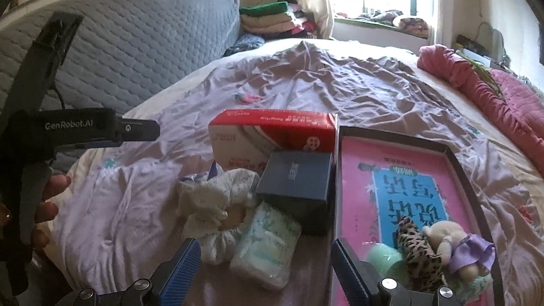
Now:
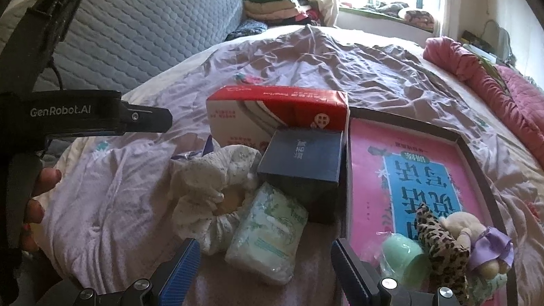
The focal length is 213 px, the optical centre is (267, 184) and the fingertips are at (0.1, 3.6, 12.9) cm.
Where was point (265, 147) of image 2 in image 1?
[263, 168]
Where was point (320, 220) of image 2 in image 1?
[313, 232]
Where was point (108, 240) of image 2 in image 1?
[121, 253]
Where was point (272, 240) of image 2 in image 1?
[270, 251]
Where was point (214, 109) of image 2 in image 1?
[215, 132]
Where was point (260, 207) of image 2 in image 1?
[259, 223]
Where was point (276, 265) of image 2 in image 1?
[274, 272]
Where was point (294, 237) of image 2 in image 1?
[289, 248]
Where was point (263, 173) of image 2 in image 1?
[261, 193]
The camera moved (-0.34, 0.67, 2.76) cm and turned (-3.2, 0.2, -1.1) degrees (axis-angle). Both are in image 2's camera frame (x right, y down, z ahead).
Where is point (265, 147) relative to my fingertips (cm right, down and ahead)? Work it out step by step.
Match in image 1: (263, 168)
Lens distortion: small
With the camera's turn undone = (263, 168) rotated by (3.2, -0.2, 1.1) degrees = (263, 156)
Disparity in y = 156 - 147 = 9 px, too small to triangulate
Estimated depth ≈ 26.2 cm
Right of the camera ≈ -0.3 cm
Down from the camera ≈ -4.7 cm
Offset = (right, down, depth) - fingertips = (-0.3, -4.7, 26.2) - (0.1, 3.6, 12.9) = (-0.4, -8.3, 13.3) cm
Is that point where the fingertips would close? no
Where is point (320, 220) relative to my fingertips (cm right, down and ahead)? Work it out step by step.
Match in image 1: (313, 232)
Lens distortion: small
With the camera's turn undone = (313, 232) rotated by (3.2, -0.2, 1.1) degrees = (311, 220)
Disparity in x = 311 - 320 = -9 px, too small to triangulate
Estimated depth ≈ 20.1 cm
Right of the camera ≈ 5.2 cm
Down from the camera ≈ 3.5 cm
Offset = (right, down, depth) - fingertips = (5.2, 3.5, 20.1) - (0.1, 3.6, 12.9) = (5.1, -0.1, 7.2) cm
Is that point where the fingertips would close? no
